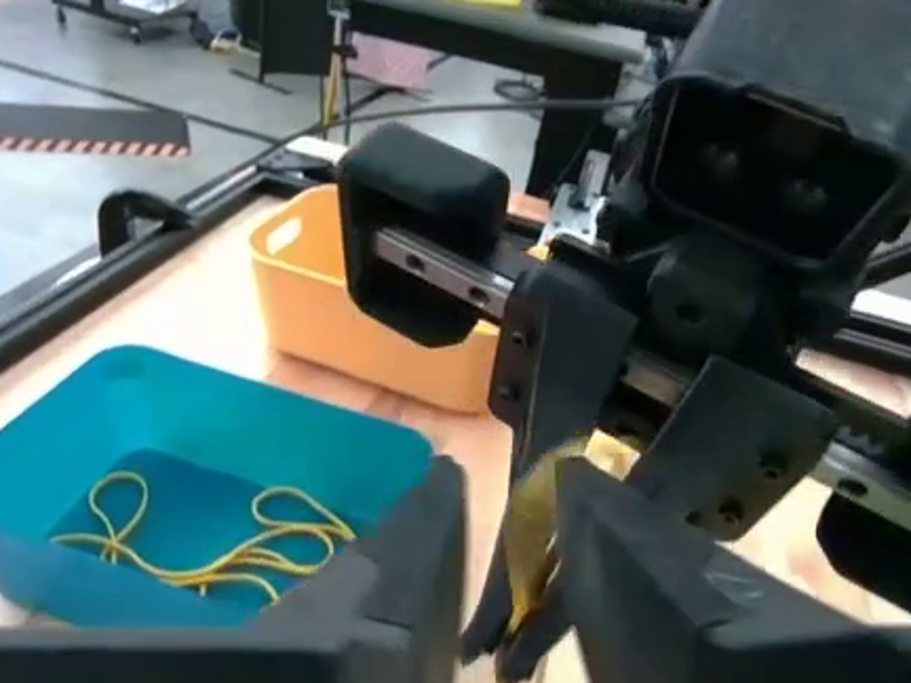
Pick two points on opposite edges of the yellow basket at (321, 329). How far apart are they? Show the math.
Actual span ~ 19.5 cm
Edge pixels: (258, 226), (470, 412)
Span in the image = sqrt((470 - 258)**2 + (412 - 226)**2) = 282 px
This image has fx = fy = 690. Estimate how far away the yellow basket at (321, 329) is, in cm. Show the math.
Distance from the camera = focal length * actual span / span in the image = 690 * 19.5 / 282 = 47.7 cm
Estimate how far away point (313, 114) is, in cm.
345.1
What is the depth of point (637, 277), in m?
0.159
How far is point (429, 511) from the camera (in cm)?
8.4
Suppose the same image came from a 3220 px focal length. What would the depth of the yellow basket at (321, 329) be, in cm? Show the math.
Distance from the camera = focal length * actual span / span in the image = 3220 * 19.5 / 282 = 222.7 cm
